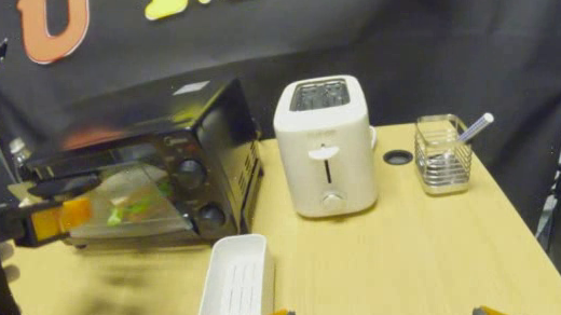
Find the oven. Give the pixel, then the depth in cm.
<209, 137>, 41.8 cm

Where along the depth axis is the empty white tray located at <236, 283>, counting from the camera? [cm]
38.7 cm

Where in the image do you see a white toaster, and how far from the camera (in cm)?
<325, 146>, 42.8 cm

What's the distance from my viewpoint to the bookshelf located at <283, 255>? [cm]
I'd need a view that shows the bookshelf, and this one doesn't.

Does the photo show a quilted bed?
nope

